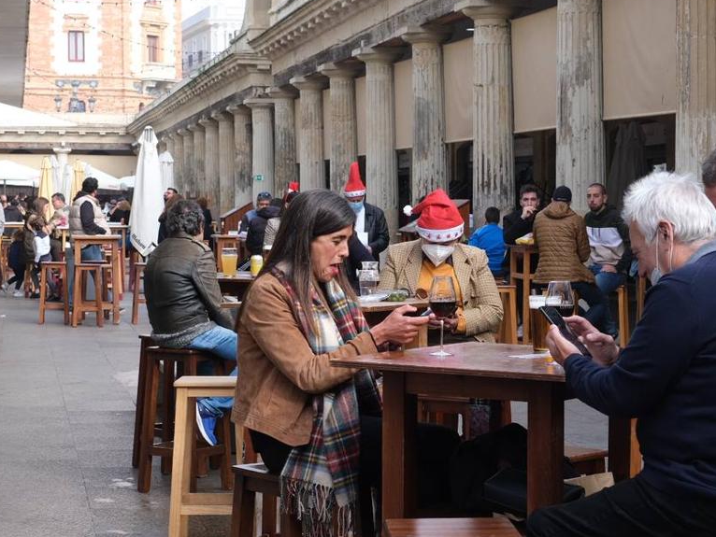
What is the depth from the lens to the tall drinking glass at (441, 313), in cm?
462.1
